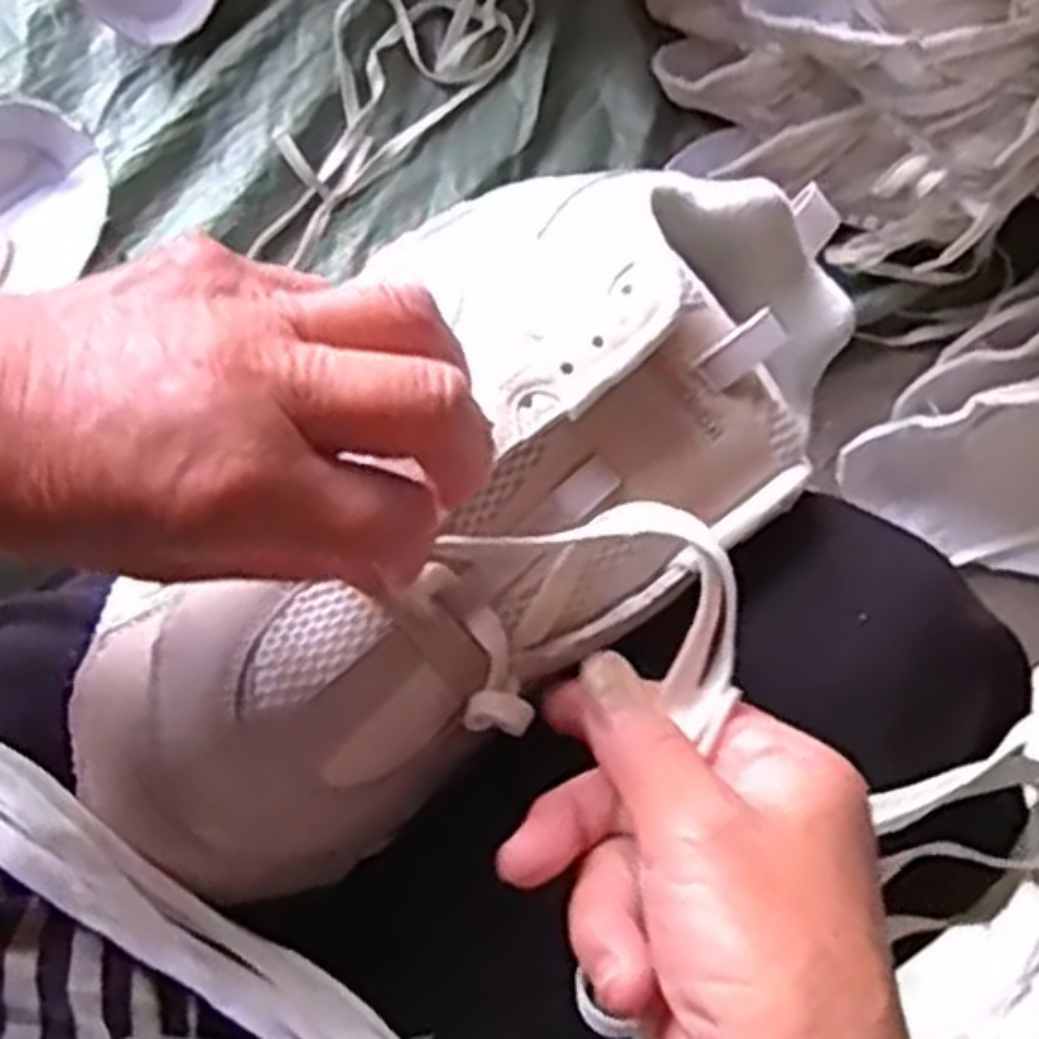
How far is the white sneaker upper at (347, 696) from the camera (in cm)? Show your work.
Opposite edges: (79, 801), (813, 191)
Real span ≈ 27.3 cm
Span in pixels = √((813 − 79)² + (801 − 191)²) = 954 px
Focal length ≈ 1210 px
Depth = focal length × real span / span in pixels = 1210 × 27.3 / 954 = 34.6 cm
